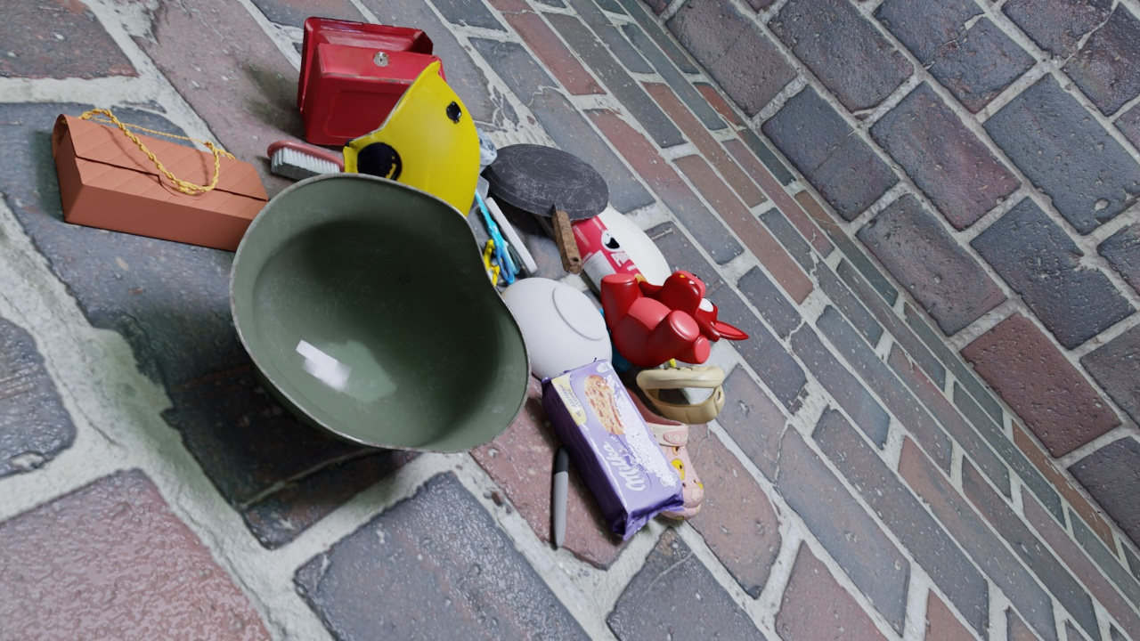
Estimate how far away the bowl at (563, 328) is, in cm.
105.4
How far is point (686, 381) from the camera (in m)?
1.063
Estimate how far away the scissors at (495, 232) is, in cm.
107.4
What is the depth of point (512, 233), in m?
1.131
